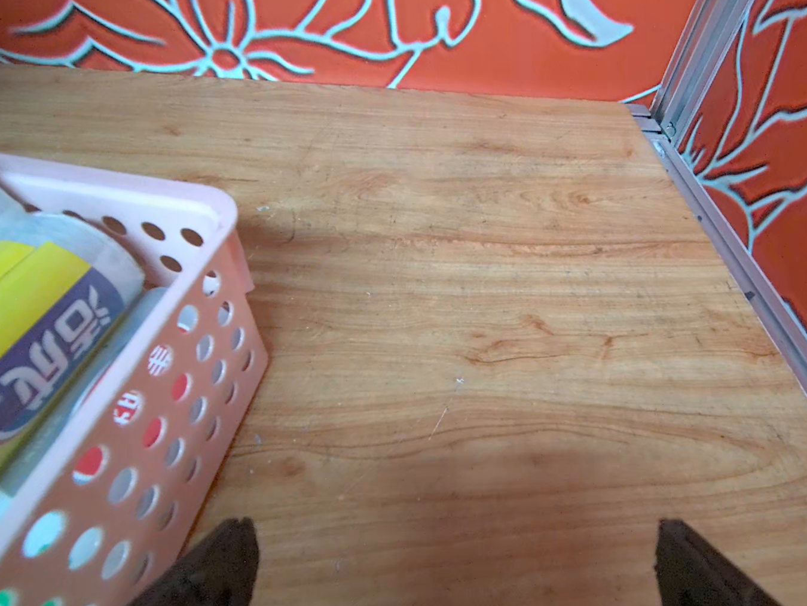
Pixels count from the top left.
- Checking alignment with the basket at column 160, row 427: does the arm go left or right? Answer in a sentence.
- Relative to the gripper, the basket is on the left.
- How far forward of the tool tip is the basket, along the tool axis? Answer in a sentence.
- To be level with the basket, the gripper must still advance 3.5 cm.
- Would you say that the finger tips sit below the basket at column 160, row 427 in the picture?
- Yes.
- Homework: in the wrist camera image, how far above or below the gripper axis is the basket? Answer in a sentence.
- The up/down move of the end effector in its own frame that lines it up with the basket is 0.3 cm up.
